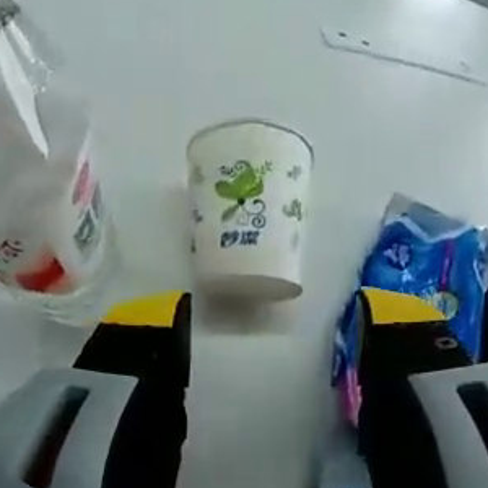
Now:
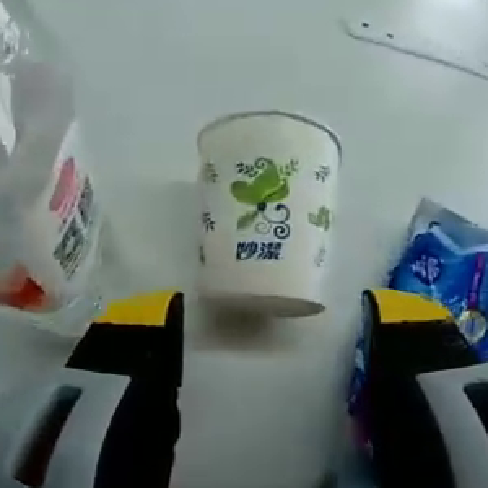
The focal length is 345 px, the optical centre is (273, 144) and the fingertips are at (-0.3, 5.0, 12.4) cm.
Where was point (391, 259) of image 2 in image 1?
[364, 247]
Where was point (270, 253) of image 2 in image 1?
[249, 240]
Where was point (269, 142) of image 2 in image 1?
[246, 147]
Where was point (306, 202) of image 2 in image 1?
[280, 196]
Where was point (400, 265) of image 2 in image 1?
[374, 253]
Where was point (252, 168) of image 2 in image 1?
[233, 170]
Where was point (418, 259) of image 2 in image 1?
[390, 247]
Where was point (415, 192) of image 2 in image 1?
[389, 188]
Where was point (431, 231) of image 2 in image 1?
[401, 221]
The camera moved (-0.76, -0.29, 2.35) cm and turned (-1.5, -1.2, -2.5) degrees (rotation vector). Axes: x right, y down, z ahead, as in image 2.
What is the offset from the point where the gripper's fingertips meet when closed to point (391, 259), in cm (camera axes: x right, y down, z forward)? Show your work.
Same point in image 1: (364, 247)
Lens distortion: too large to triangulate
Depth: about 18.8 cm
Right of the camera: about 7.0 cm
Down from the camera: about 6.8 cm
From the fingertips = (right, down, depth) - fingertips = (7.0, 6.8, 18.8) - (-0.3, 5.0, 12.4) = (7.3, 1.8, 6.4) cm
If I closed now, would that point be between the fingertips? no
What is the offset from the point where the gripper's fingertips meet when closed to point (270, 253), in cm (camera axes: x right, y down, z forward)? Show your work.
Same point in image 1: (249, 240)
Lens distortion: small
Without the rotation = (249, 240) rotated by (1.5, 1.2, 2.5) degrees = (252, 229)
Disparity in y = 229 - 253 = -24 px
Pixels from centre = 229 - 144 = 85 px
Depth = (focal length * move down - pixels from centre * move ahead) / disparity = (345 * (-0.29) - 85 * 2.35) / (-24) = (-100.05 - 199.75) / (-24) = -299.8 / (-24) = 12.5 cm
Right of the camera: about -0.1 cm
Down from the camera: about 4.1 cm
From the fingertips = (right, down, depth) - fingertips = (-0.1, 4.1, 12.5) - (-0.3, 5.0, 12.4) = (0.2, -0.9, 0.1) cm
If I closed now, would that point be between the fingertips? yes
